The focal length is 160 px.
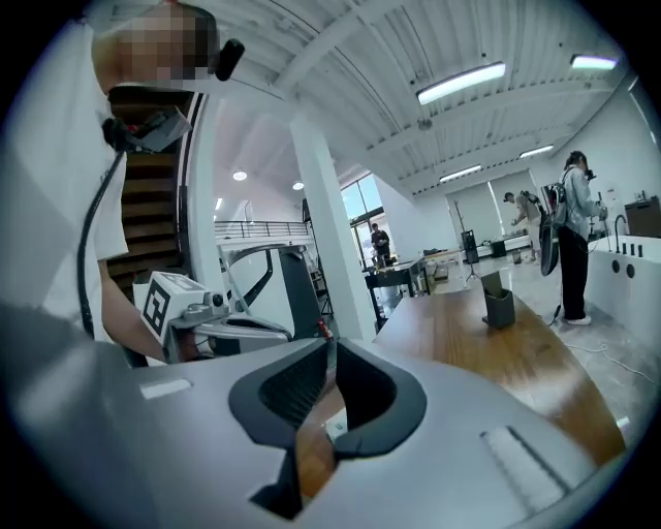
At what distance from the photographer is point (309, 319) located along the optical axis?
130.6cm

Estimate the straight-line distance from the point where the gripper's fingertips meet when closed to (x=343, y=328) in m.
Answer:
1.245

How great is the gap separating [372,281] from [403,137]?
2.357 m

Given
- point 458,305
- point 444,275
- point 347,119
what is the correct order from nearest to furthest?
point 458,305, point 347,119, point 444,275

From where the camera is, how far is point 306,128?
1200 millimetres

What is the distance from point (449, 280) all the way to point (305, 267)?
11.559 ft

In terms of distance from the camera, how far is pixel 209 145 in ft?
2.370

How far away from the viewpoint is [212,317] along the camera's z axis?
16.5 centimetres

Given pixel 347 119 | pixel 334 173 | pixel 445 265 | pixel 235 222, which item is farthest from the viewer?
pixel 235 222

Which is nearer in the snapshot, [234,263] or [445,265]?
[234,263]

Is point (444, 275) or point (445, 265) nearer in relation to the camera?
point (444, 275)

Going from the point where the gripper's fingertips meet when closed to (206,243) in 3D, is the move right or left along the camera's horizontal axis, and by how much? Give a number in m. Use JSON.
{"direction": "left", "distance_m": 0.654}

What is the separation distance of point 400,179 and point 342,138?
2828mm

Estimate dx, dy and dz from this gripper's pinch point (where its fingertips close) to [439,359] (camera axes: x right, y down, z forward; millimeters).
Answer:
(302, 215, 230)

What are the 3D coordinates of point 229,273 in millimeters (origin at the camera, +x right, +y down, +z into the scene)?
(-552, 64, 755)

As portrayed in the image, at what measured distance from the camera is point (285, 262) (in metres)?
1.291

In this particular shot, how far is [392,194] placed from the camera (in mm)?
5534

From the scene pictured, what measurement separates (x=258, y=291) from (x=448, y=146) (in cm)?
425.9

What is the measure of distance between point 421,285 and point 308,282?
2509 mm

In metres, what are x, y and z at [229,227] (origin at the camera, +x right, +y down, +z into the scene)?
(-4.425, -1.462, 5.983)

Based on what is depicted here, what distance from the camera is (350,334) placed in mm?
1201

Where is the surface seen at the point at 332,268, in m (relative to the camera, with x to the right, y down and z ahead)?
(0.001, 0.052, 1.232)

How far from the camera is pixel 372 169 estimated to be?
264.9 cm

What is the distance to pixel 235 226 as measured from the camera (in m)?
6.173

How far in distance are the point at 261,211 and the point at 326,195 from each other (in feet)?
21.930

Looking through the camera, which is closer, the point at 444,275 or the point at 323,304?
the point at 323,304

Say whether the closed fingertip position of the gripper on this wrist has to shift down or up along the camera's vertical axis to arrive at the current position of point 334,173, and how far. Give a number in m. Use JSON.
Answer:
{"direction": "up", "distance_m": 0.855}
